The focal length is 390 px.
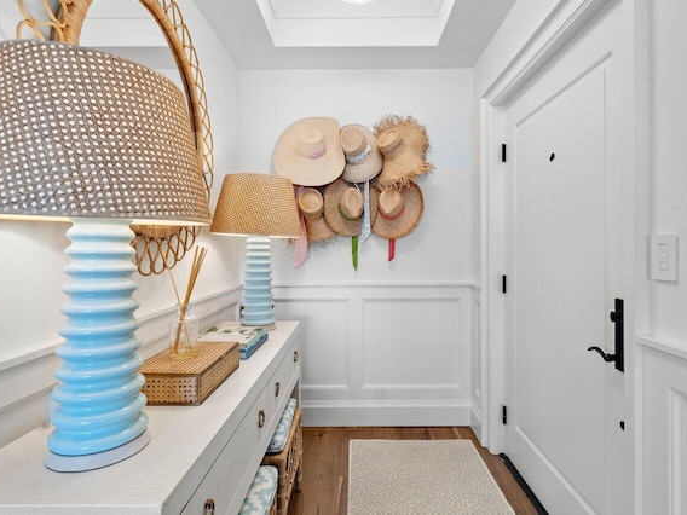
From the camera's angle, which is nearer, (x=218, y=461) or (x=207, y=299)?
(x=218, y=461)

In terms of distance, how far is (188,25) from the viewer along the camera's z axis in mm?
1695

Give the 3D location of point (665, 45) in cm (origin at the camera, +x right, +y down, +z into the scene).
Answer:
(82, -54, 96)

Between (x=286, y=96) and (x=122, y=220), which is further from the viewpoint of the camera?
(x=286, y=96)

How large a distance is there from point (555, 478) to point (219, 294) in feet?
5.75

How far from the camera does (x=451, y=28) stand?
1.99 metres

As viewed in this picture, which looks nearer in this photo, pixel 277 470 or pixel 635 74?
pixel 635 74

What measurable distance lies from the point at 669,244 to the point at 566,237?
575mm

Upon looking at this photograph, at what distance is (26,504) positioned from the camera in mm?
619

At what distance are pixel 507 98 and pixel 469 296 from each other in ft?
3.83

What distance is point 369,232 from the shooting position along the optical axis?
2349mm

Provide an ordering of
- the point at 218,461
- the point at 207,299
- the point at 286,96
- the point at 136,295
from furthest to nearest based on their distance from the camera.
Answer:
the point at 286,96 → the point at 207,299 → the point at 136,295 → the point at 218,461

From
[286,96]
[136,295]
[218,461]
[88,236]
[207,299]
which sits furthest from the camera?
[286,96]

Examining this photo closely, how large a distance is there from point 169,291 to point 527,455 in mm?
1807

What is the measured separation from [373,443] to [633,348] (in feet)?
5.21

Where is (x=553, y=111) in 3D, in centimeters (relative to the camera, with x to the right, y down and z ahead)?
(88, -61, 160)

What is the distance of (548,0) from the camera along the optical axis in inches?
57.0

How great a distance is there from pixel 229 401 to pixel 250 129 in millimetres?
1888

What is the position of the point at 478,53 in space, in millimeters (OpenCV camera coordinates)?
(788, -1187, 2235)

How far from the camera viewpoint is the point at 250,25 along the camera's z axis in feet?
6.47

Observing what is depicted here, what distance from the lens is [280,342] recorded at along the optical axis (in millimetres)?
1635

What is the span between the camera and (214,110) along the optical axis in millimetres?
1990

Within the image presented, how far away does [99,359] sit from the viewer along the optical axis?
71 cm
